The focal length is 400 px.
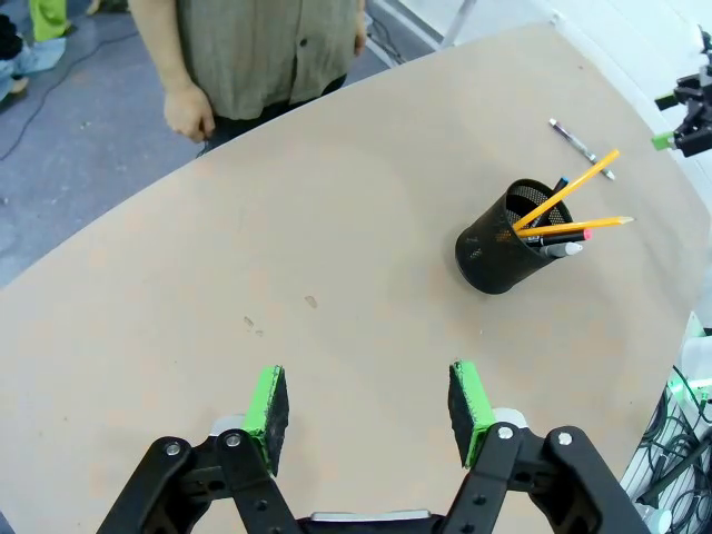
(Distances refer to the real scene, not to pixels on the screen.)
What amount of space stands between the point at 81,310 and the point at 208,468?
29.0cm

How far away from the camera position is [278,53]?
1.793ft

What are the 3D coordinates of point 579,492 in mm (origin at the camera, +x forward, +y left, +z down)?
(83, -59, 58)

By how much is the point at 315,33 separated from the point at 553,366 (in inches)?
22.68

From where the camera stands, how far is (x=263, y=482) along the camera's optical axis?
0.09m

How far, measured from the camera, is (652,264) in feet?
1.65

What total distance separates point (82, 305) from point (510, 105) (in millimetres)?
595

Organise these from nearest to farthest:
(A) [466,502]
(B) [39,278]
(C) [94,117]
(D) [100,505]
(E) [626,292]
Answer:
(A) [466,502], (D) [100,505], (B) [39,278], (E) [626,292], (C) [94,117]

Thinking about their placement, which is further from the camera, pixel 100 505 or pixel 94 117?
pixel 94 117

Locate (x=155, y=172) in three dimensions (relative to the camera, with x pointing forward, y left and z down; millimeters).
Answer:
(1364, 756, -374)

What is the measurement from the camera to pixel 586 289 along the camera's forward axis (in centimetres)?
44.7

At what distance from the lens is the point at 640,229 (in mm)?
521

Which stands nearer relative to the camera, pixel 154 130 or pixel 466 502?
pixel 466 502

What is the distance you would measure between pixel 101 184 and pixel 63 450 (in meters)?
1.34

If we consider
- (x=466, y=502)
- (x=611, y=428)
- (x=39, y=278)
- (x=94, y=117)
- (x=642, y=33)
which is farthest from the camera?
(x=94, y=117)

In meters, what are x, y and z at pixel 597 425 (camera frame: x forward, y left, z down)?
(0.385, -0.282, 0.178)

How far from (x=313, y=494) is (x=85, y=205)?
4.656 feet

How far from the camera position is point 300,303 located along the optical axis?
357mm

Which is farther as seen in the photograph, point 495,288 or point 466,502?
point 495,288

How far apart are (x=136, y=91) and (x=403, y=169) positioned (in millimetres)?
1586

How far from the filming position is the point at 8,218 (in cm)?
112.7

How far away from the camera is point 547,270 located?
0.44 metres

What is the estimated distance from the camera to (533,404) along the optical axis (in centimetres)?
37.5
